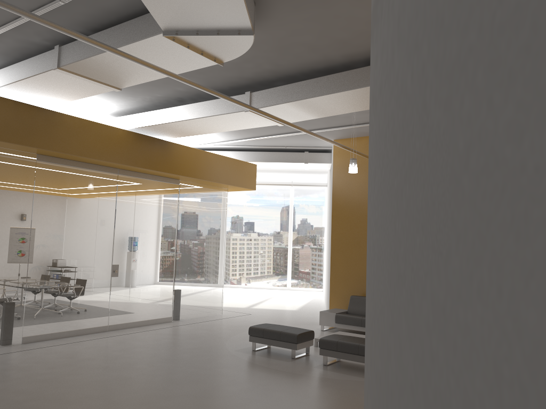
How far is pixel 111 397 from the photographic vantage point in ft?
18.0

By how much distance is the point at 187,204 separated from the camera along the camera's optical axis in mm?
11311

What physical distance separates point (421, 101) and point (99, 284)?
28.6ft

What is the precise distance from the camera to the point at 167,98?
885cm

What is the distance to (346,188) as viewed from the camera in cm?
1145

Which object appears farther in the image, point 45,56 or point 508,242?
point 45,56

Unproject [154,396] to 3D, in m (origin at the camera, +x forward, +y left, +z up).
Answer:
(5.58, 1.40, -2.27)

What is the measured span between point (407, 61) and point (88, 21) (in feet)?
16.3

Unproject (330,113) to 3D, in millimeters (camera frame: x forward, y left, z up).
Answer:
(7806, -955, 1510)

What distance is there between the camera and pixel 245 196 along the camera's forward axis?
2004cm

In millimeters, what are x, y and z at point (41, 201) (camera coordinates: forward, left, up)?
(8387, 4100, 61)

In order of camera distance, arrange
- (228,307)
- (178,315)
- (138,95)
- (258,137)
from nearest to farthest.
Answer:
(138,95), (178,315), (258,137), (228,307)

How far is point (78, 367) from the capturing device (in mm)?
6727

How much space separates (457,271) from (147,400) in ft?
16.5

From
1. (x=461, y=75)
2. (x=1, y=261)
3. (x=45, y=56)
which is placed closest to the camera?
(x=461, y=75)

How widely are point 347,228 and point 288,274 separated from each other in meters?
8.62

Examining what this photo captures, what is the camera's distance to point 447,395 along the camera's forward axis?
135cm

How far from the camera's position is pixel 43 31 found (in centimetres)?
617

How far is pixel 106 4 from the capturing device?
5.40 metres

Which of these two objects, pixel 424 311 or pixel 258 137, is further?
pixel 258 137

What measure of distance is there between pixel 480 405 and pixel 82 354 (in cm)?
749

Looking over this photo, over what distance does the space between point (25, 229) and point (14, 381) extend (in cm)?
298

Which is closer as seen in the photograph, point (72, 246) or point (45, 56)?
point (45, 56)
